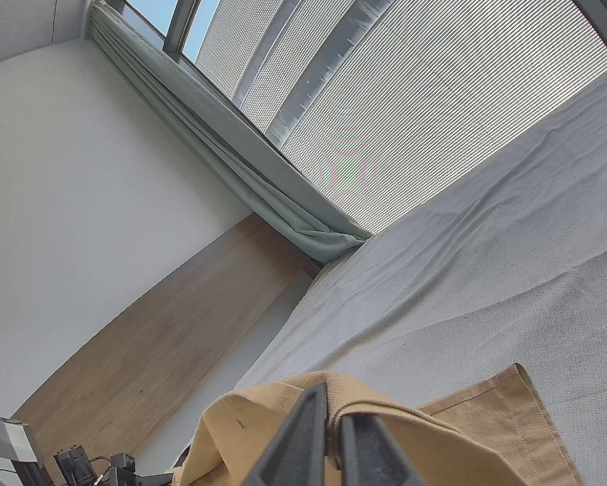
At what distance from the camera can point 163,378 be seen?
825mm

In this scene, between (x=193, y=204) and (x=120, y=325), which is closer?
(x=120, y=325)

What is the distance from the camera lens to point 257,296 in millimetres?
1174

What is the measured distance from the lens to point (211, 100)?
118.8cm

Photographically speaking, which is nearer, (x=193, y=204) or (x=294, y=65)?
(x=294, y=65)

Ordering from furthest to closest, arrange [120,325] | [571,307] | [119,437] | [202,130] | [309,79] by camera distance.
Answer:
1. [202,130]
2. [309,79]
3. [120,325]
4. [119,437]
5. [571,307]

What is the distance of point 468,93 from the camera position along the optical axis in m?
0.77

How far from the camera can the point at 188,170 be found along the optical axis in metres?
1.35

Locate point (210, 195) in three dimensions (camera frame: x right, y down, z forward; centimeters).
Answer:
(-48.1, -24.4, 134.1)

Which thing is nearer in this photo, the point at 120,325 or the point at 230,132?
the point at 120,325

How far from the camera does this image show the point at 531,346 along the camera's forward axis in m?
0.19

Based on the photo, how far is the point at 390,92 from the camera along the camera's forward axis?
913 mm

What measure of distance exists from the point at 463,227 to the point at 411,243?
19.8cm

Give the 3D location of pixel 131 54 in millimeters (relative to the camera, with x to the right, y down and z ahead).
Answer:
(-1057, -1123, 1256)

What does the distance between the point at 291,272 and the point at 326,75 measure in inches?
36.13

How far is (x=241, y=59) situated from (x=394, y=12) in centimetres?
76.7

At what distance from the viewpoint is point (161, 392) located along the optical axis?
79.5 cm

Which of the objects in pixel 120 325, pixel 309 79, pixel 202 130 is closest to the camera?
pixel 120 325

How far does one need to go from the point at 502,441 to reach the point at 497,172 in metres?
0.66

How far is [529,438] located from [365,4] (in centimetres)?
124.6

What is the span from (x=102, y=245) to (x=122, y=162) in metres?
0.47

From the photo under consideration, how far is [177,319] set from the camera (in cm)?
96.1

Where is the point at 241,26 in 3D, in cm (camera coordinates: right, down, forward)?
(-32.5, -105.3, 107.9)
